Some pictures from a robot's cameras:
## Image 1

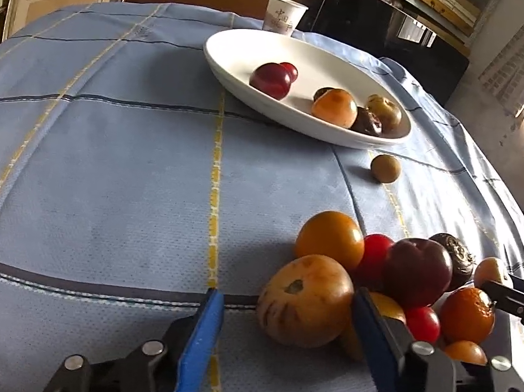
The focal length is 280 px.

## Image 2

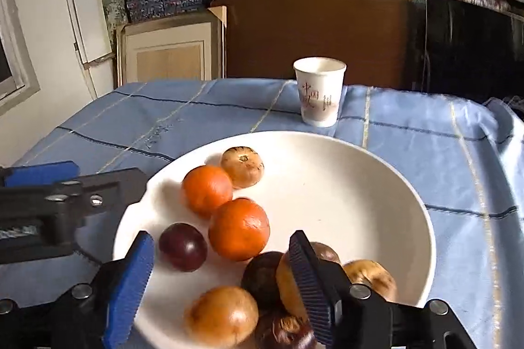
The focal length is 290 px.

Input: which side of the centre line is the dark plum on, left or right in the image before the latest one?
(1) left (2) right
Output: 2
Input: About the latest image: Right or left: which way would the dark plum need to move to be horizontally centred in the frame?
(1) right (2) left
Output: 1
